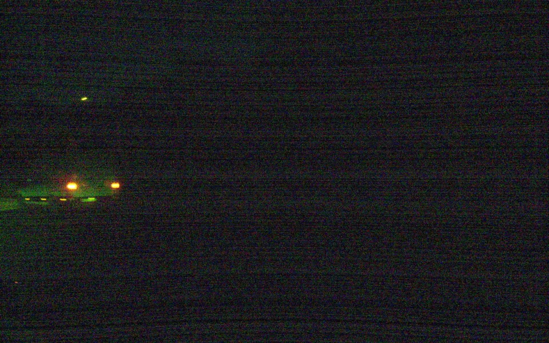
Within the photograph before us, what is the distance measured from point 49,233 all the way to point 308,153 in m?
15.6

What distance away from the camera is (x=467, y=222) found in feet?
31.2

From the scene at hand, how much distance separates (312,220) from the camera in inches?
417

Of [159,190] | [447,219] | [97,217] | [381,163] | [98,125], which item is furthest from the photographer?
[98,125]

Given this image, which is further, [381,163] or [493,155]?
[381,163]

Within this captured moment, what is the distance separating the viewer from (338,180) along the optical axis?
17.3m

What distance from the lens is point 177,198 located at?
17841mm

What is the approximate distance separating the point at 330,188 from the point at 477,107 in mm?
8172

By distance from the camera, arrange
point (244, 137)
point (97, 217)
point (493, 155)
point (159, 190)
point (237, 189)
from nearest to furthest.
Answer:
point (97, 217), point (493, 155), point (237, 189), point (159, 190), point (244, 137)

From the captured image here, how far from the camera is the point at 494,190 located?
12333 millimetres

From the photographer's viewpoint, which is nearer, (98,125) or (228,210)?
(228,210)

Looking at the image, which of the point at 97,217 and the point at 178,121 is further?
the point at 178,121

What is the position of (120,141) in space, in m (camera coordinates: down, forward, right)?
(-3.39, 27.95, -15.41)

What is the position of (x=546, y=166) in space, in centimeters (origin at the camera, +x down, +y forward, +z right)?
(-39, 1162, 1125)

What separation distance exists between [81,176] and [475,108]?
17.6m

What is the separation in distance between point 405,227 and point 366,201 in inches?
114

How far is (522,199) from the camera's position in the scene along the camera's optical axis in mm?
11778

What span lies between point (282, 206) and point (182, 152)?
565 inches

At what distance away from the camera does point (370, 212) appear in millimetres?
11619

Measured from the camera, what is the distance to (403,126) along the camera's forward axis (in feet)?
51.1

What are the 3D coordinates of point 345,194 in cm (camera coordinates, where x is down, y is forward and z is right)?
(98, 1589, 398)

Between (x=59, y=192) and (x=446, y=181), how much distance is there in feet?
58.4

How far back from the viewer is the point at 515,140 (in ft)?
41.3
